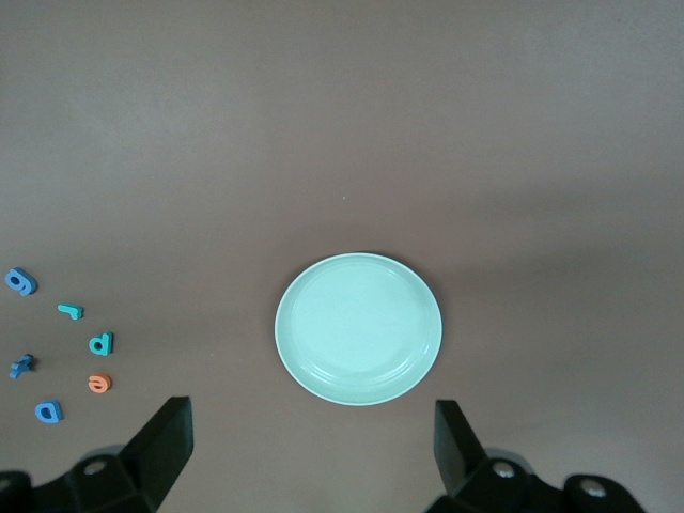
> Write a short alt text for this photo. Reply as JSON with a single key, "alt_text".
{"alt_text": "A round plate on a plain grey-brown surface, with a few small colourful letter shapes to the left and two black gripper fingers at the bottom."}
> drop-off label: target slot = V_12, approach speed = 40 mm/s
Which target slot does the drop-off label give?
V_12
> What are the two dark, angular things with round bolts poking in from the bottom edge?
They are the fingers of the robot's gripper.
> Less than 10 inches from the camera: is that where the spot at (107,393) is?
No.
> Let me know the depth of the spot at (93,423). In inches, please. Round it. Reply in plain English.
About 22 inches from the camera.
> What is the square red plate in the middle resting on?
The plate is round and mint green; it's on a plain grey-brown surface.
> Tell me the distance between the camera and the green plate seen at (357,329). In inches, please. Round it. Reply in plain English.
About 20 inches from the camera.
